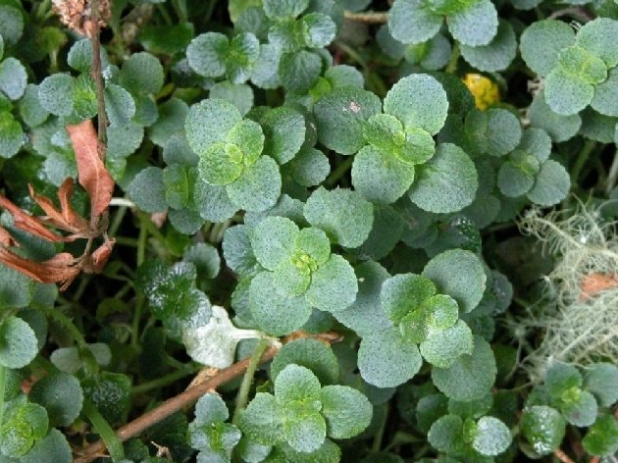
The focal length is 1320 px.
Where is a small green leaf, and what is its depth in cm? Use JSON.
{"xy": [445, 180], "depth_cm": 27.9}
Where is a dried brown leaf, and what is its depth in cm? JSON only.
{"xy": [91, 168], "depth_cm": 29.7}
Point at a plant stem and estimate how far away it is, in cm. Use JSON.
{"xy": [150, 419], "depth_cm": 29.6}
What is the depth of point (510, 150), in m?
0.30
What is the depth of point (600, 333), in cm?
31.4
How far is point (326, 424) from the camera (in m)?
0.28
